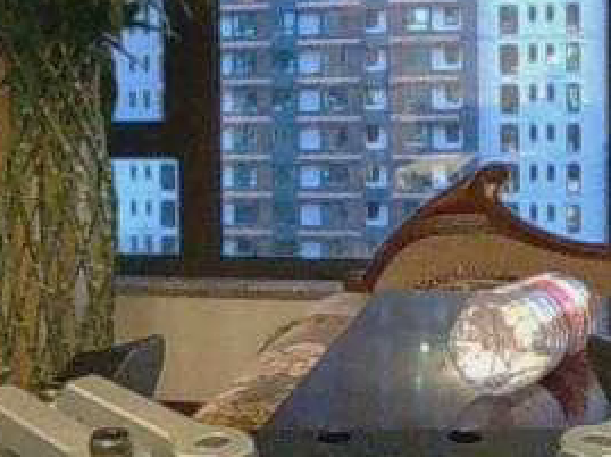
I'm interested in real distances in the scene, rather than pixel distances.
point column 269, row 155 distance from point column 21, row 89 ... 0.8 m
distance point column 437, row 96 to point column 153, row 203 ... 0.9 m
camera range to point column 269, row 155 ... 2.5 m
